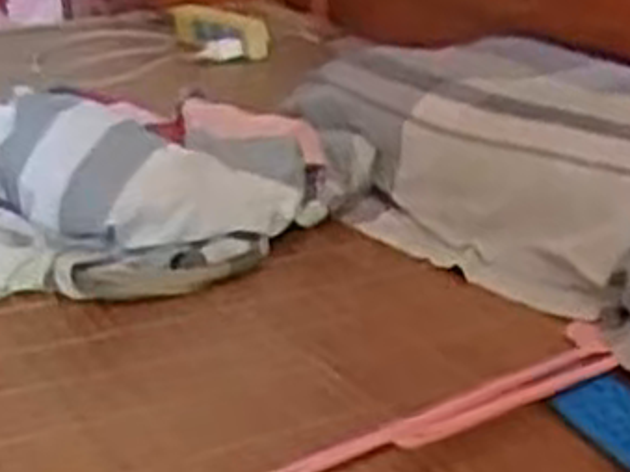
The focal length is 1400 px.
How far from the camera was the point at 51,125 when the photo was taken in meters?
1.225

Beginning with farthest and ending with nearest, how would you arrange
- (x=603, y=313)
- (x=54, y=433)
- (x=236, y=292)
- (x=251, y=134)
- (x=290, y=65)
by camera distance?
(x=290, y=65)
(x=251, y=134)
(x=236, y=292)
(x=603, y=313)
(x=54, y=433)

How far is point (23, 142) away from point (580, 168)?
47.3 cm

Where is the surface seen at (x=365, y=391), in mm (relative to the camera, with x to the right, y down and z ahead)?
(35, 107, 962)

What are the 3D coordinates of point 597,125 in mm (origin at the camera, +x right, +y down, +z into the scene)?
(239, -94, 1174)

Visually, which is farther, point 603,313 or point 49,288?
point 49,288

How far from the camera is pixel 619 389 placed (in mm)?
924

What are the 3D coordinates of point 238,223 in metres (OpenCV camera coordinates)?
(-0.066, -0.010, 1.230)

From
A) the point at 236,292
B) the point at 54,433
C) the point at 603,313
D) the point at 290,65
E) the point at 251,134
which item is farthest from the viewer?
the point at 290,65

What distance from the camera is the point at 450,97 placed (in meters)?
1.323

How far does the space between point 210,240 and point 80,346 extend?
167mm

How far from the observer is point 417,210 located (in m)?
1.306

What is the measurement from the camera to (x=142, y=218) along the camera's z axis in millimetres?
1166

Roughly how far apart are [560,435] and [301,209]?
0.476 metres

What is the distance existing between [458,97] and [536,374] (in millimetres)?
437

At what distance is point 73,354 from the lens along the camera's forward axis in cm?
107.0

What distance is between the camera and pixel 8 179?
1223 mm

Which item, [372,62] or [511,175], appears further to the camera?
[372,62]

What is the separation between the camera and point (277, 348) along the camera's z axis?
104.9 centimetres

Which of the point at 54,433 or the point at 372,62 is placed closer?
the point at 54,433

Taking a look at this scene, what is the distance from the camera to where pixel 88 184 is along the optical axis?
1.223m

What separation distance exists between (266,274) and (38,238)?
192mm

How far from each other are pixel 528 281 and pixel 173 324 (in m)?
0.285
